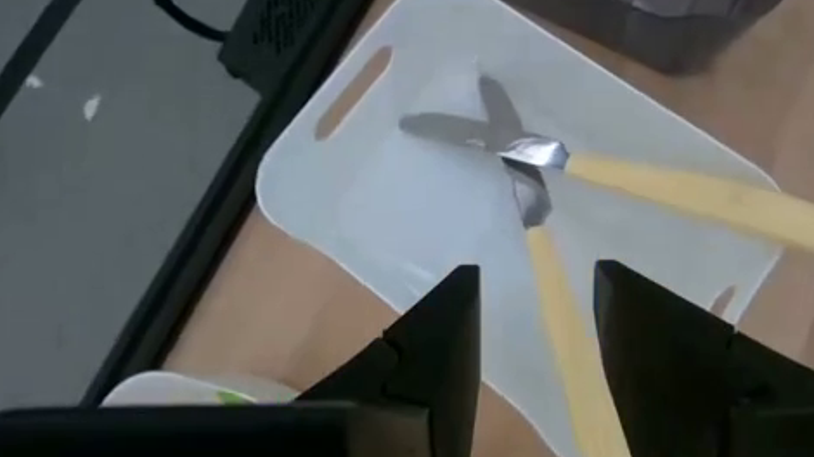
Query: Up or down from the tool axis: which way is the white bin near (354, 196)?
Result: Move the gripper down.
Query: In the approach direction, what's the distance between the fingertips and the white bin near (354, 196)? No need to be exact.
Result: That'd be 20 centimeters.
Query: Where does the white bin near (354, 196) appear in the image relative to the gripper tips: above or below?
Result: In the image, the white bin near (354, 196) is above the gripper tips.
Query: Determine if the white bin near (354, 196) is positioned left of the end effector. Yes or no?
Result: yes
